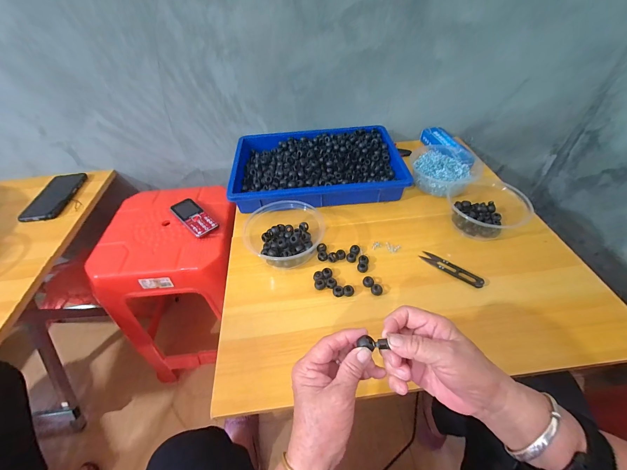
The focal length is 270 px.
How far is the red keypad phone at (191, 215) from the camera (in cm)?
60.0
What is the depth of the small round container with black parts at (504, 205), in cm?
51.0
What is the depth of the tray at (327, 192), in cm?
62.6
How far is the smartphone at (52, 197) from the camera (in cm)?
63.3
